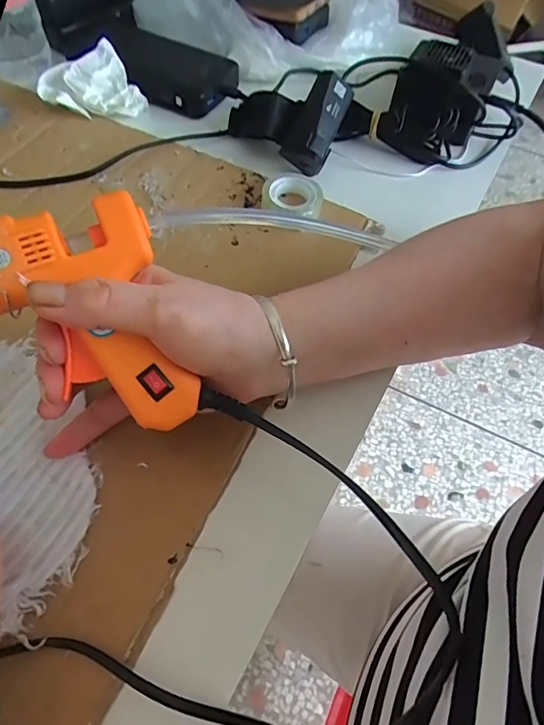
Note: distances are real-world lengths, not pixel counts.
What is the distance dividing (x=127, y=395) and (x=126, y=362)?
1.6 cm

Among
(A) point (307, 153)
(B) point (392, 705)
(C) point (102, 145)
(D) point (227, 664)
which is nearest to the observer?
(D) point (227, 664)

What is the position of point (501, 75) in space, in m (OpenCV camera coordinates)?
(0.216, -0.270, 0.451)

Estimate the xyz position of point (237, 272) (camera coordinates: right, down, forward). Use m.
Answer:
(-0.025, -0.064, 0.343)

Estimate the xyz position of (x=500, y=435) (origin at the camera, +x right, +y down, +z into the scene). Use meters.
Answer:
(0.545, 0.174, 1.140)

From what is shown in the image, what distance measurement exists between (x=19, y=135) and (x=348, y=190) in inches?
11.52

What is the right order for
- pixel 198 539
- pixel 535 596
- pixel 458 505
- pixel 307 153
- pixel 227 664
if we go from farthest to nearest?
1. pixel 458 505
2. pixel 307 153
3. pixel 198 539
4. pixel 227 664
5. pixel 535 596

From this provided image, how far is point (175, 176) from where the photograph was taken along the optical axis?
15.30 inches

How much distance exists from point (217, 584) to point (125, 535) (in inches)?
2.04

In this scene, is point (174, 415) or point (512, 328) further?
point (512, 328)

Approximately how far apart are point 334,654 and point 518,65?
0.627 meters

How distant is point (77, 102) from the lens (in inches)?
16.47

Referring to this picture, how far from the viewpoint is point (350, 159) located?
0.409 metres

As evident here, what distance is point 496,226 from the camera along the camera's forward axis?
0.893ft

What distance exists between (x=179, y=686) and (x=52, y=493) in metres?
0.110

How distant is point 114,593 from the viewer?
8.95 inches

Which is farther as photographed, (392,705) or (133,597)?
(392,705)

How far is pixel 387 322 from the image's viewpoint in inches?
10.30

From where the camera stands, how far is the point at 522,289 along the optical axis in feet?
0.894

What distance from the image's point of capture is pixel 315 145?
367 mm

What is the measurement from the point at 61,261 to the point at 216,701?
0.682ft

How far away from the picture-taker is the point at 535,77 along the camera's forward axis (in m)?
0.563

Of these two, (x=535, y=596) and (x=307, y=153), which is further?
(x=307, y=153)
